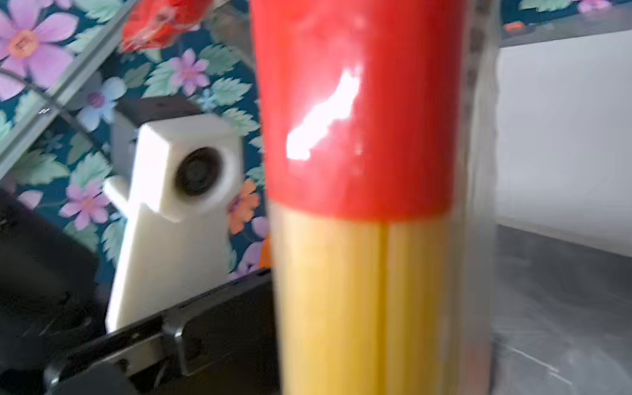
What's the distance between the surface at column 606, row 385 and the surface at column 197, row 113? 33.9 cm.
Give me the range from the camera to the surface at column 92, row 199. 78.5 cm.
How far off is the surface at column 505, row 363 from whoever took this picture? 42.2 cm.
